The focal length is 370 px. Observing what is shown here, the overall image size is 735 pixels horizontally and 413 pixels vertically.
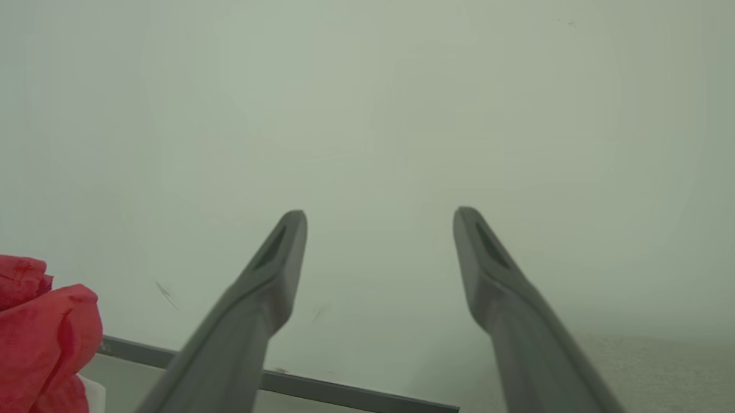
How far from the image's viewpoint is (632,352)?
300 millimetres

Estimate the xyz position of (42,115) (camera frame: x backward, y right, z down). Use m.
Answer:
(-0.475, -0.433, -0.122)

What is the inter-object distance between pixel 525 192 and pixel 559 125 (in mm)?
76

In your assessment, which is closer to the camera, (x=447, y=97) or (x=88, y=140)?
(x=447, y=97)

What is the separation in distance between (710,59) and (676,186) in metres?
0.121

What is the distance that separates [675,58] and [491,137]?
16.8 cm

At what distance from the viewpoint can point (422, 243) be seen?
454 mm

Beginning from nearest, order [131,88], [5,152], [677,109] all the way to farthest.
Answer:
[677,109]
[131,88]
[5,152]

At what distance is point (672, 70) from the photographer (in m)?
0.330

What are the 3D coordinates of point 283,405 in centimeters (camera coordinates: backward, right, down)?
(-59.9, -13.6, 32.4)

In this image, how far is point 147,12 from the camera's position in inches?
15.50

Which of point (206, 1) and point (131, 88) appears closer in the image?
point (206, 1)

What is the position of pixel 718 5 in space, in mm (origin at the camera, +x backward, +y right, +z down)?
(-302, 293, -168)

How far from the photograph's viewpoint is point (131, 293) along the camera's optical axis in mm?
591

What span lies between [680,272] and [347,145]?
39.2 cm

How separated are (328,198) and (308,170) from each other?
4.1 centimetres

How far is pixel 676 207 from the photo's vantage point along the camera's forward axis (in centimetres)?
38.0

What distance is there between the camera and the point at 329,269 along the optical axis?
0.496 m

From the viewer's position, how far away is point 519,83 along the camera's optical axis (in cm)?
35.9

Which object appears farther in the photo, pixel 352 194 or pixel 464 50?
pixel 352 194

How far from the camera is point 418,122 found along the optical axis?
0.393m

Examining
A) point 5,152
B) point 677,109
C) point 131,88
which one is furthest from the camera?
point 5,152

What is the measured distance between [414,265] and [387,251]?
0.124 feet
